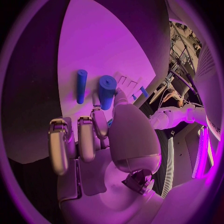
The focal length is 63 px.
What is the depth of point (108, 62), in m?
0.098
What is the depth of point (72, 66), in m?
0.068
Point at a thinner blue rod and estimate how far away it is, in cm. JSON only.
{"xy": [82, 86], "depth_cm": 8.3}
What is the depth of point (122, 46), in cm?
8.5
